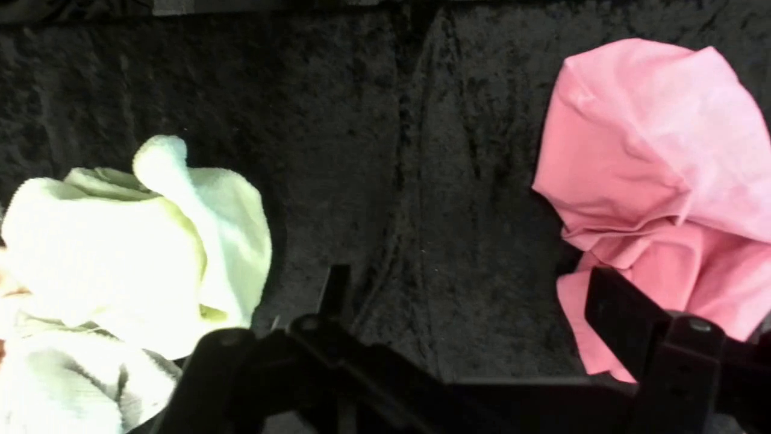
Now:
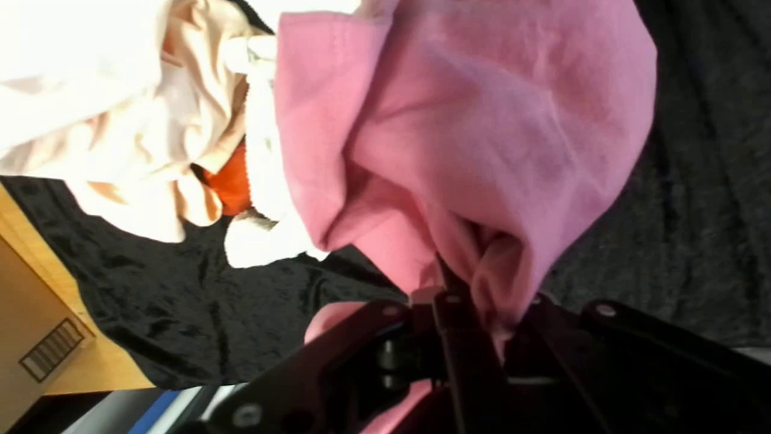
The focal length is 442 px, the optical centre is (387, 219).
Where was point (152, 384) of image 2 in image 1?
out of view
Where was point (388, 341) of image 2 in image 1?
on the gripper
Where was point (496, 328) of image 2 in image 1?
on the gripper
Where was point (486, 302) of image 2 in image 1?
on the gripper
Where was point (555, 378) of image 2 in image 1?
on the gripper
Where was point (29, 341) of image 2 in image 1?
out of view
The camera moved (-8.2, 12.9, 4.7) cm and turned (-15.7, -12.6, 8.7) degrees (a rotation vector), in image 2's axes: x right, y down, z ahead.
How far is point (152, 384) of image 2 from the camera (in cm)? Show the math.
Match in image 1: out of view, so can't triangulate
Estimated depth: about 62.8 cm
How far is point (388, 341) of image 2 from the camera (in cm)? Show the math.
Match in image 1: it moves with the camera, so can't triangulate
Estimated depth: about 11.6 cm
